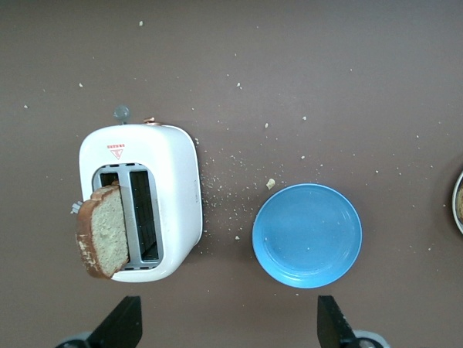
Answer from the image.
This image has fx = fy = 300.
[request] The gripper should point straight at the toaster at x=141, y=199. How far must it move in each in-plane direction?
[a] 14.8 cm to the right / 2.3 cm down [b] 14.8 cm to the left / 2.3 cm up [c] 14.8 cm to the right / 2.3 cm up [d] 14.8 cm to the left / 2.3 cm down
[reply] [b] 14.8 cm to the left / 2.3 cm up
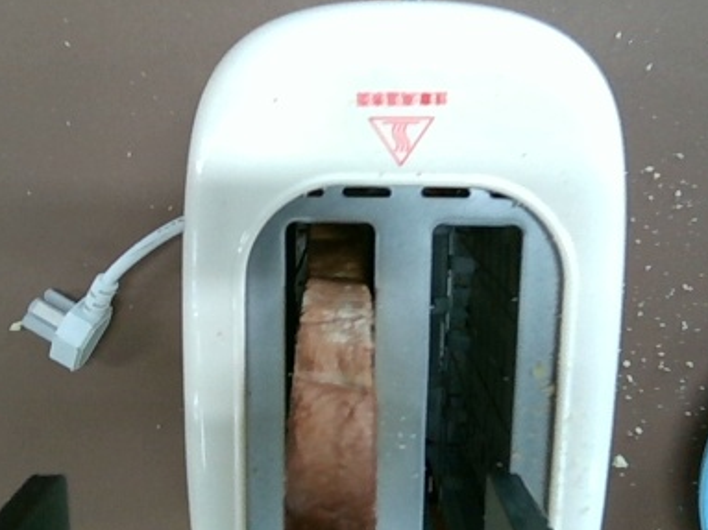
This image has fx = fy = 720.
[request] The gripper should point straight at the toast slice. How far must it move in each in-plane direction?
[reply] 1.2 cm to the right / 1.8 cm up
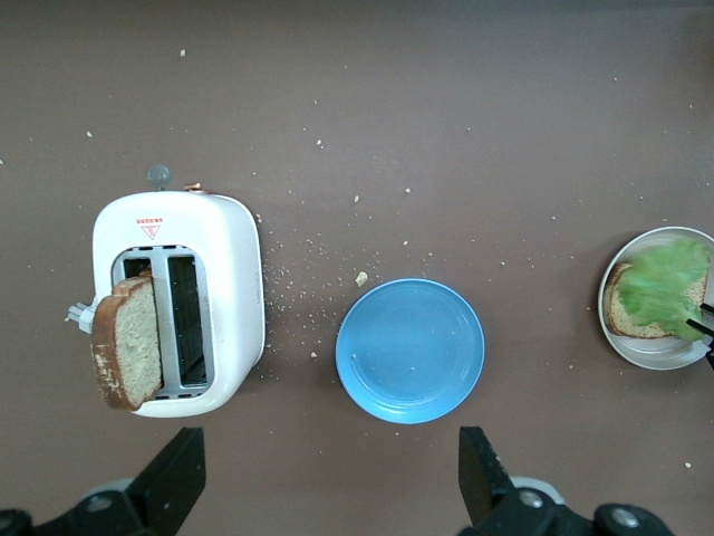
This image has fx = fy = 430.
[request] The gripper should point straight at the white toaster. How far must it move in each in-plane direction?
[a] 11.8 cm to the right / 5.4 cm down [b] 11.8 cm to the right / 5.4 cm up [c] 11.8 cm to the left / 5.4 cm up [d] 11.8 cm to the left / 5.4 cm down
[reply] [c] 11.8 cm to the left / 5.4 cm up
